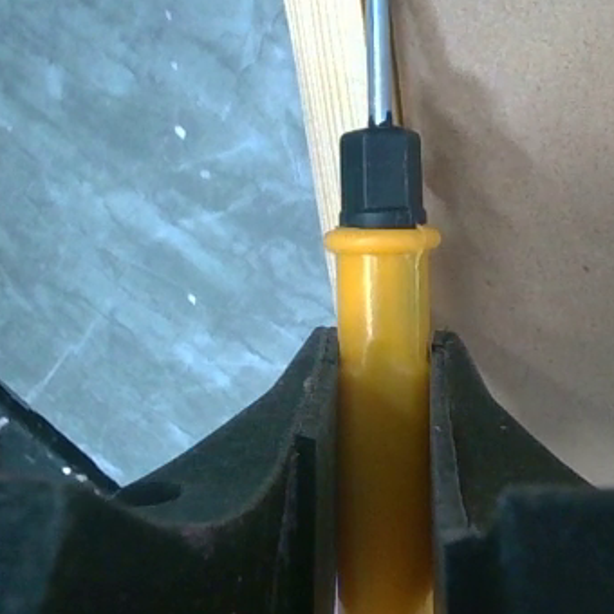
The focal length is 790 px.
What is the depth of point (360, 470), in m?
0.12
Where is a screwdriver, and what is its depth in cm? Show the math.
Pixel: (380, 244)
Endpoints: (336, 264), (427, 264)
Apparent size = 427 − 336 = 91 px
Actual size ≈ 1.4 cm
Depth = focal length × actual size / apparent size = 790 × 1.4 / 91 = 12.2 cm
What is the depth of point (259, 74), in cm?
16.4
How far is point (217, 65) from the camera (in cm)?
16.7
